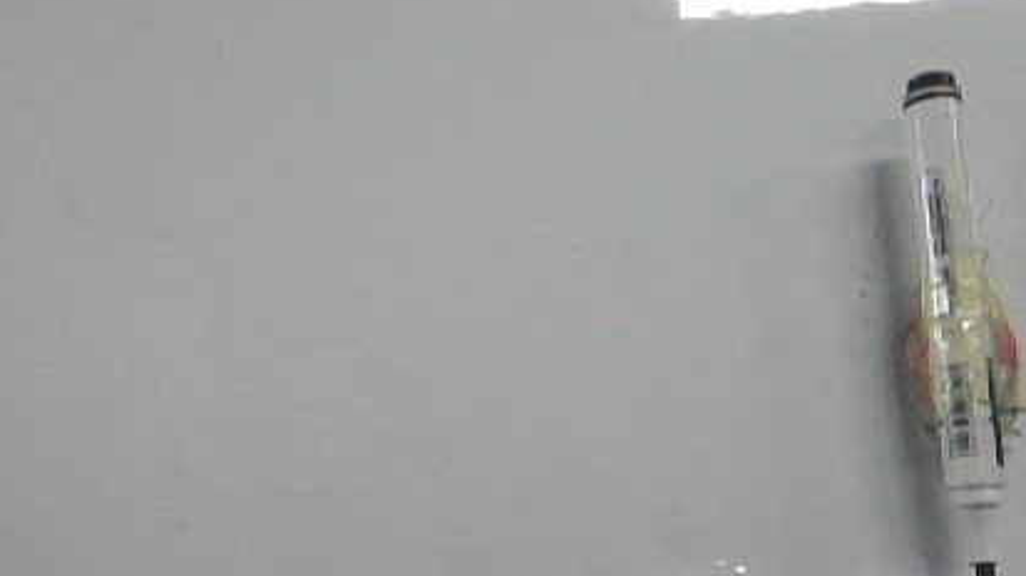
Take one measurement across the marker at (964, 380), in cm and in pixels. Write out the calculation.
Actual span: about 12.7 cm
Opposite edges: (958, 84), (968, 564)
Apparent span = sqrt((968 - 958)^2 + (564 - 84)^2) = 480 px
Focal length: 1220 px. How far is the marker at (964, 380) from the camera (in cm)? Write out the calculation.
Distance from the camera = focal length * actual span / apparent span = 1220 * 12.7 / 480 = 32.3 cm
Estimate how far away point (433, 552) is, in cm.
33.0
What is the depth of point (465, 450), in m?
0.34
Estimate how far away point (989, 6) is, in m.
0.37
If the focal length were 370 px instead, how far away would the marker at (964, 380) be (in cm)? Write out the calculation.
Distance from the camera = focal length * actual span / apparent span = 370 * 12.7 / 480 = 9.8 cm
